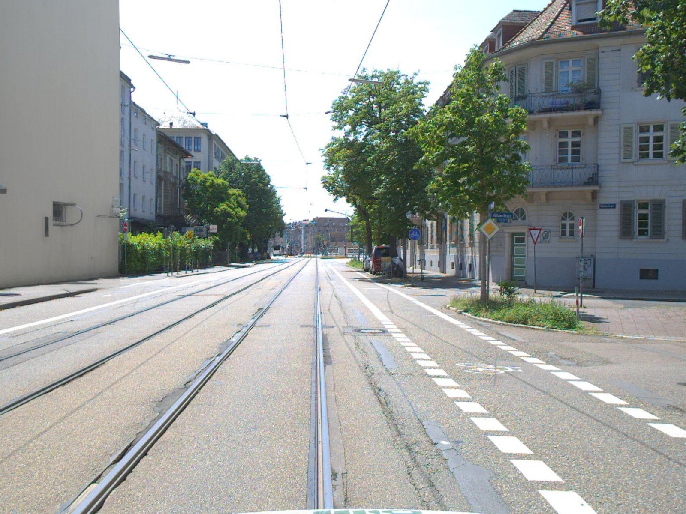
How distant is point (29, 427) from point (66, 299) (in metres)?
17.9

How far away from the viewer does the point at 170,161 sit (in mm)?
79270

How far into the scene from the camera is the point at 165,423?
6.34 meters

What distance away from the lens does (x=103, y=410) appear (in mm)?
6769

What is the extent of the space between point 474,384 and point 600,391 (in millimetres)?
1482

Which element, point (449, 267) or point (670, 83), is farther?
point (449, 267)

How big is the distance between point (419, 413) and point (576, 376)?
10.9 ft

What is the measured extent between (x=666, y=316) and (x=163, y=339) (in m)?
12.7

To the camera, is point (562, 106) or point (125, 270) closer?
point (562, 106)

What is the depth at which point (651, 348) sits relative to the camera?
40.2 ft

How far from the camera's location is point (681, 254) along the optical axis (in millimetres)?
30791

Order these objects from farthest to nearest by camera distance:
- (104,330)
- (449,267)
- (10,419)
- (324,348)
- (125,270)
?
(449,267) → (125,270) → (104,330) → (324,348) → (10,419)

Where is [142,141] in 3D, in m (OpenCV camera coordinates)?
(-19.46, -10.72, 66.86)

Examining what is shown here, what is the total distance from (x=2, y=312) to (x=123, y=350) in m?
8.91

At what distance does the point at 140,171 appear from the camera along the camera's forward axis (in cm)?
6558

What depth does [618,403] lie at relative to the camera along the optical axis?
7675 mm

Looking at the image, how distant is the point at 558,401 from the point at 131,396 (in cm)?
467

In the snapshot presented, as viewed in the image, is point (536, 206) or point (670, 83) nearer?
point (670, 83)

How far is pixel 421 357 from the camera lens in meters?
10.5

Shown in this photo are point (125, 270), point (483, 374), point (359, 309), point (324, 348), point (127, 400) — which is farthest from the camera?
point (125, 270)

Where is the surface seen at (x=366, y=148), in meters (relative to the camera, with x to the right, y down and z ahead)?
(1.38, -6.12, 41.15)

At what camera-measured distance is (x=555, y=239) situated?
3324 centimetres

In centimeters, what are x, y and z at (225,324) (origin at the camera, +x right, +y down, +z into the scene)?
(-251, 138, 1477)
